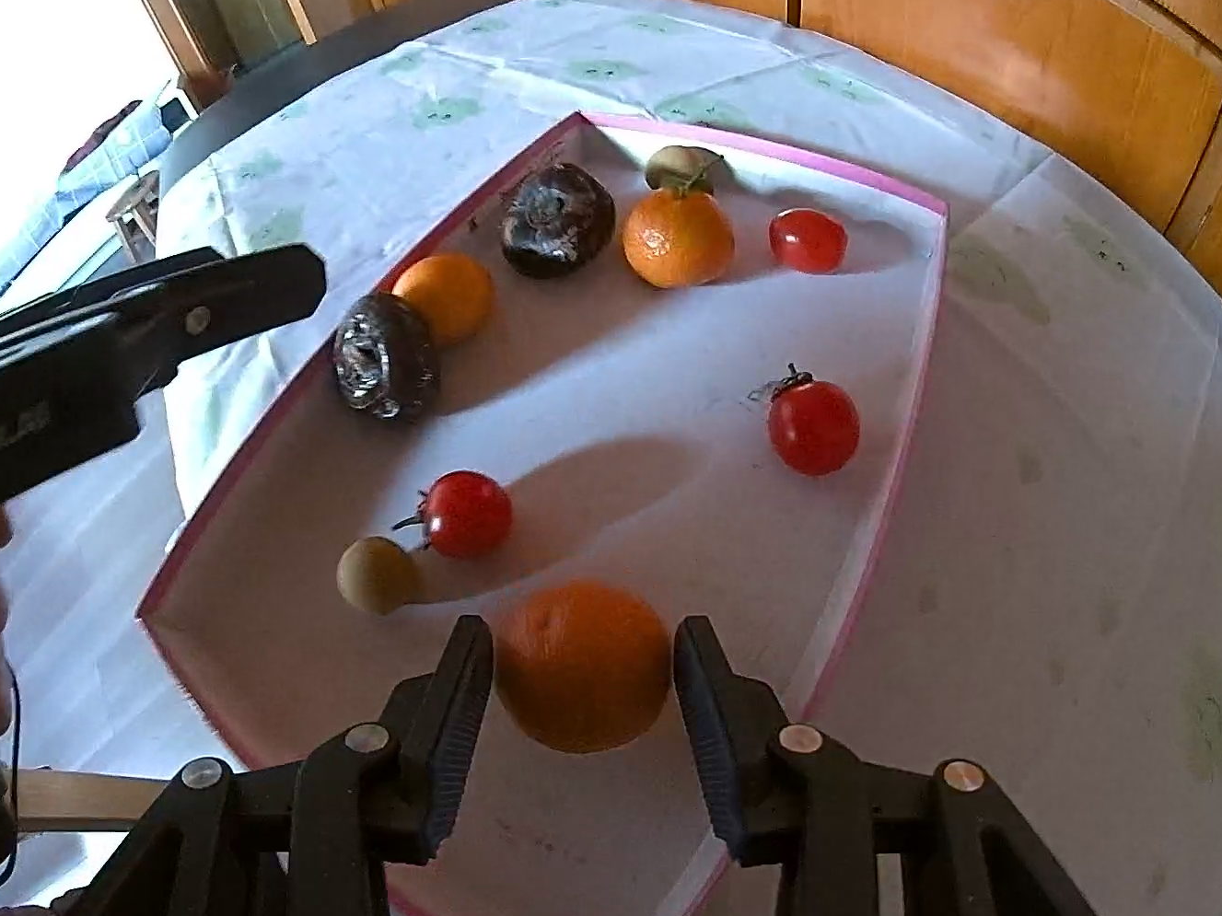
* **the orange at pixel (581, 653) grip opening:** 3.4 centimetres
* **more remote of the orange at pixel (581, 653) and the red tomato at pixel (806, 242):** the red tomato
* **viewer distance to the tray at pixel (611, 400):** 19.3 centimetres
